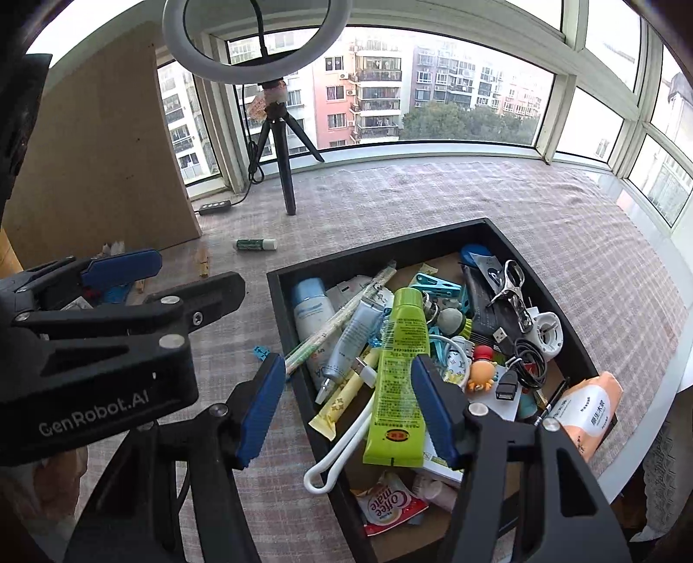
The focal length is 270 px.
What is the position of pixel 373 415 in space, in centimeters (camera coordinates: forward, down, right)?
(18.7, 9.7, 2.0)

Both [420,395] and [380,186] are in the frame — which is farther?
[380,186]

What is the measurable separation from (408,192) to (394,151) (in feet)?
0.488

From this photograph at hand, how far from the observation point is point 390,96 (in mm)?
453

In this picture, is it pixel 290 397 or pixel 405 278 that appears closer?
pixel 290 397

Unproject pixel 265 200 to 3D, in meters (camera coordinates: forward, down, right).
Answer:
(0.458, -0.162, -0.152)

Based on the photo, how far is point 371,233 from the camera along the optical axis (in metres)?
0.397

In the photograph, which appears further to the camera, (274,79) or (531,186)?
(531,186)

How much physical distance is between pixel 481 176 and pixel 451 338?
45.9 centimetres

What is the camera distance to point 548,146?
566 mm

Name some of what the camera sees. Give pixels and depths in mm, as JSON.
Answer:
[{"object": "green tube", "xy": [396, 377], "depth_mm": 201}, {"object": "black tray", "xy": [373, 253], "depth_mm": 320}, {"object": "green glue stick", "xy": [256, 245], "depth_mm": 373}, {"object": "black tripod", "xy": [284, 173], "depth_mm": 389}]

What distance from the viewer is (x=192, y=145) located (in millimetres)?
416

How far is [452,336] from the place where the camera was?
0.234m

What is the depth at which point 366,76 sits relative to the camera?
40.9 cm

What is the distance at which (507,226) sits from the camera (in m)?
0.410

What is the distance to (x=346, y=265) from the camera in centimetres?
31.7

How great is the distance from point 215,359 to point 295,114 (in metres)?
0.467

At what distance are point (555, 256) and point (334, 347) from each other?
41.8 cm
